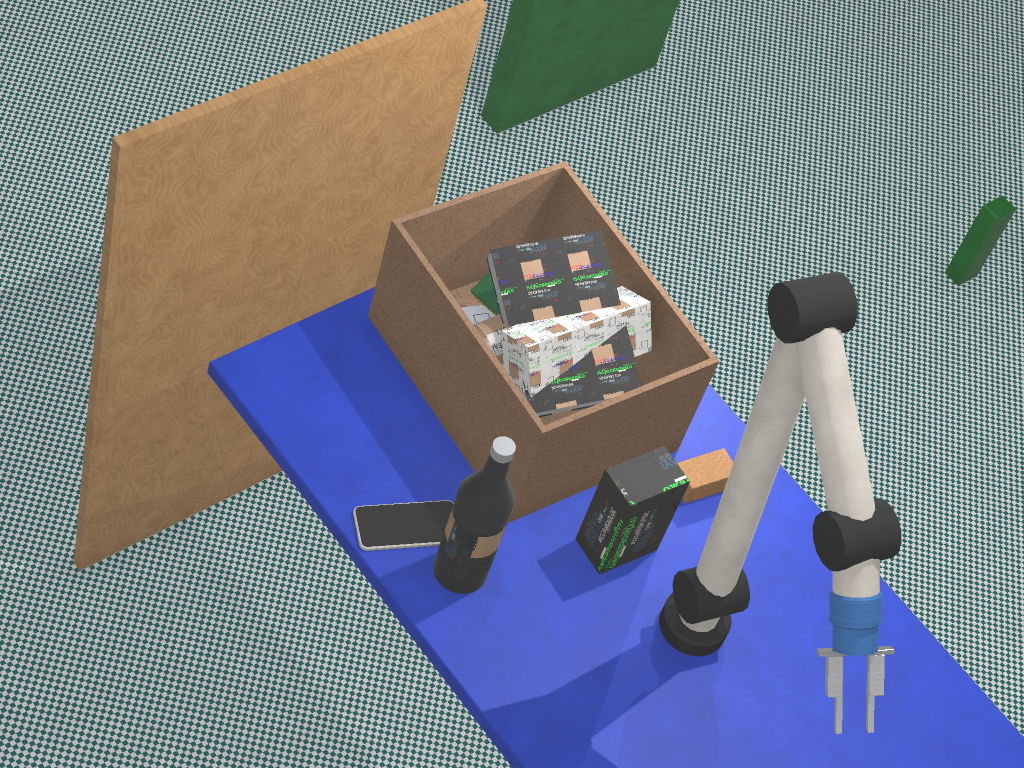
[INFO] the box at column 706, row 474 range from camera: 3.14 m
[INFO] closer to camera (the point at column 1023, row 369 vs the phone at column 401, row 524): the phone at column 401, row 524
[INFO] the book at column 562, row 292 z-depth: 3.07 m
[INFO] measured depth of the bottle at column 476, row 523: 2.85 m
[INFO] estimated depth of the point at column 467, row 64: 3.48 m
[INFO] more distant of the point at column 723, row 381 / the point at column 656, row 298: the point at column 723, row 381
